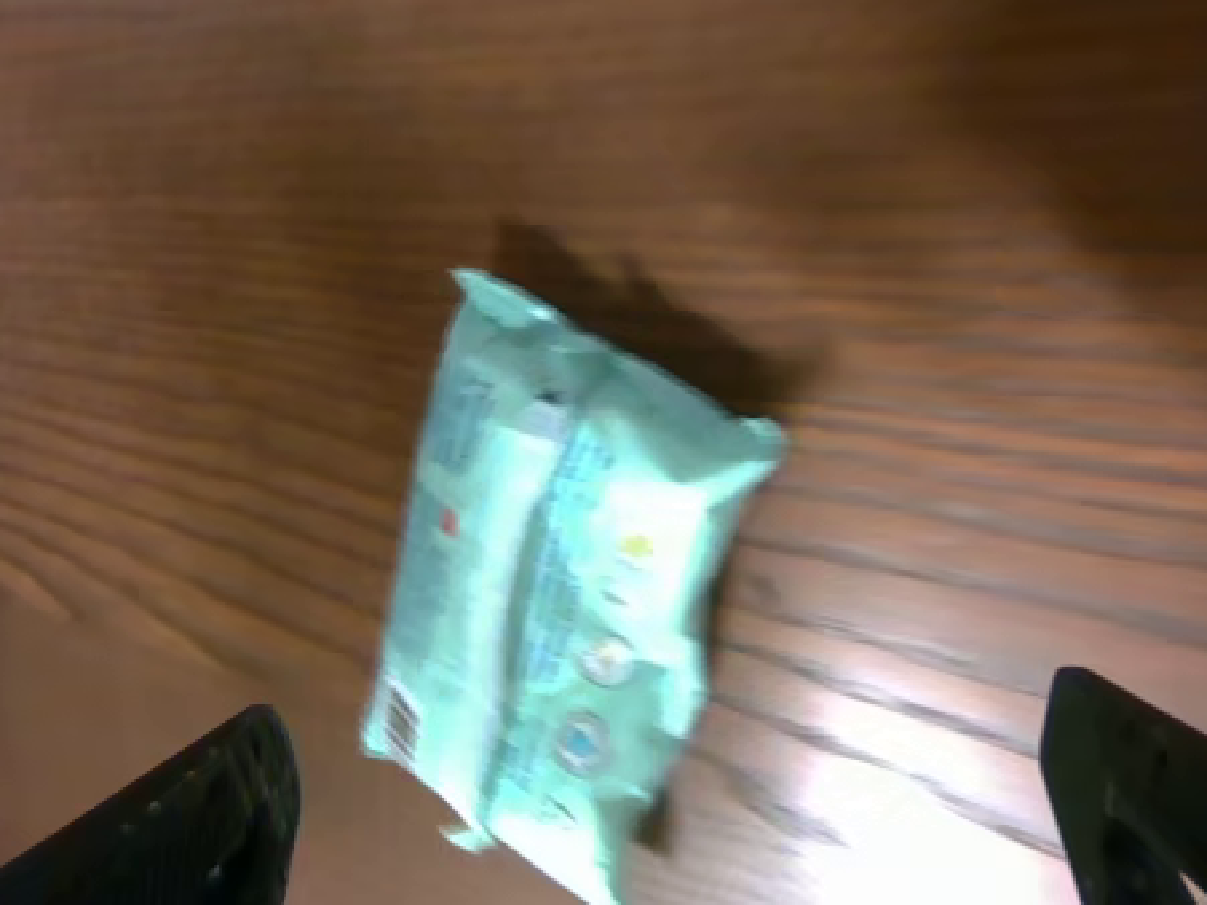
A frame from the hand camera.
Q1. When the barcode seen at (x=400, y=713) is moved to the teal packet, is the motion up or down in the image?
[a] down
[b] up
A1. [b]

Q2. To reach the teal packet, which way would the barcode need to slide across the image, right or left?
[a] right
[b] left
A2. [a]

